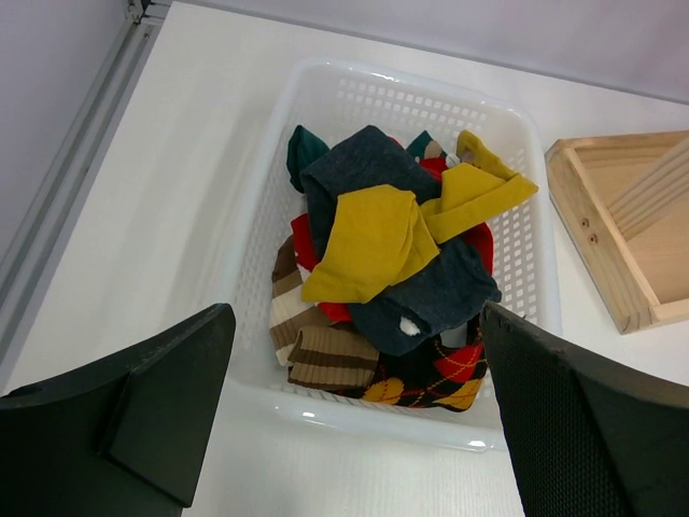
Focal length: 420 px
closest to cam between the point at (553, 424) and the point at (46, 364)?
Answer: The point at (553, 424)
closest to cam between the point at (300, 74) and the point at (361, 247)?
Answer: The point at (361, 247)
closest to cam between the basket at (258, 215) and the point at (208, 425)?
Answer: The point at (208, 425)
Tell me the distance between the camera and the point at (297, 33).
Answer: 60 cm
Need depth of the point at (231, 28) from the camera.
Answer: 58 cm
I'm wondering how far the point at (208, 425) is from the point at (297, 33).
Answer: 60 cm
